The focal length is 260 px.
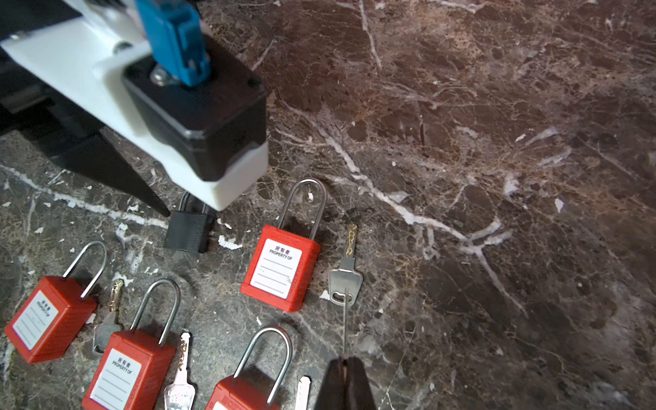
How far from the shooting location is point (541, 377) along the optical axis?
14.2cm

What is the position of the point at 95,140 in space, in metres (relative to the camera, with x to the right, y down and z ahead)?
(-0.108, -0.028, 0.131)

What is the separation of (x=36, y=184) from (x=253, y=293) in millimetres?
262

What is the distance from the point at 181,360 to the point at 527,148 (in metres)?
0.283

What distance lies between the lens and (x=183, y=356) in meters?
0.191

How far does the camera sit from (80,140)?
129 mm

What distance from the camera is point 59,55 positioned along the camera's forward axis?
100 millimetres

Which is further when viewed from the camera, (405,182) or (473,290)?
(405,182)

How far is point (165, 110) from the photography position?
0.082 meters

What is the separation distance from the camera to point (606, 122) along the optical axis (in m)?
0.174

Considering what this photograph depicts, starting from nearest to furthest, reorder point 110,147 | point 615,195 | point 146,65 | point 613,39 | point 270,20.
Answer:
point 146,65, point 110,147, point 615,195, point 613,39, point 270,20

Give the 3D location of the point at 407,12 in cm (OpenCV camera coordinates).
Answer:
(6.9, -15.5, 23.5)

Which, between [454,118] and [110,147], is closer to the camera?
[110,147]

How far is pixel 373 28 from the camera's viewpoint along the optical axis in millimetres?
238

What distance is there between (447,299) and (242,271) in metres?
0.146

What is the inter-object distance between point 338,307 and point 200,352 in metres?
0.105

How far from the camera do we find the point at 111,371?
0.180 metres

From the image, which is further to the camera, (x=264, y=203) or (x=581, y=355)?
(x=264, y=203)

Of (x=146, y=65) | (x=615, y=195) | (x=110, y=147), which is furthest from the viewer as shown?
(x=615, y=195)

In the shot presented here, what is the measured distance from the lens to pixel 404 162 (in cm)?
19.7

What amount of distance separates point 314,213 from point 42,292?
21.3cm

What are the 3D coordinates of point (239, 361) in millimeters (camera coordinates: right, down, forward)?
(-61, 102, 183)

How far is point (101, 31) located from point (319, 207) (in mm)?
131
